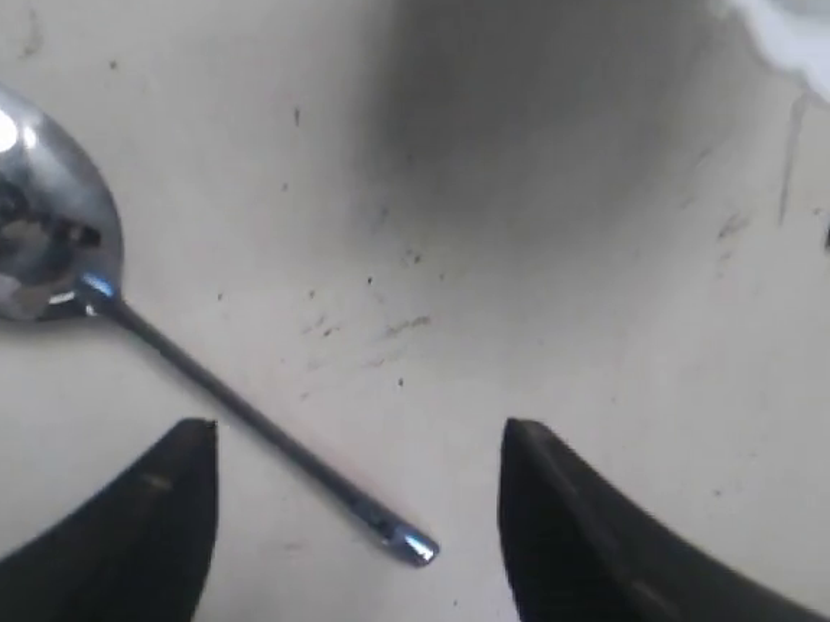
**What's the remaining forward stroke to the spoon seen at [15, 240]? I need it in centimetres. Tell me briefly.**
Around 3.5 cm forward.

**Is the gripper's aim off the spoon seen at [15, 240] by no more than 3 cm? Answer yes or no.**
no

